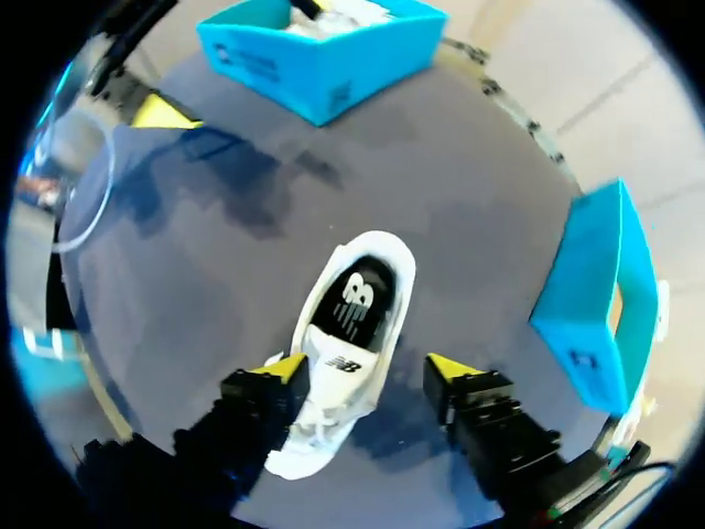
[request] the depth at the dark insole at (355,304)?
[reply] 21.4 centimetres
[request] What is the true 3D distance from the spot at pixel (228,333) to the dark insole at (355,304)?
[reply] 16.1 centimetres
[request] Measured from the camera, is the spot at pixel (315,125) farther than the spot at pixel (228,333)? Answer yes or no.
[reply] Yes
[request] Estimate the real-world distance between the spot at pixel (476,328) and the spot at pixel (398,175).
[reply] 22.2 centimetres
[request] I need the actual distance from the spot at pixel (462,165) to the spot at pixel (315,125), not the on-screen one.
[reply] 21.8 centimetres
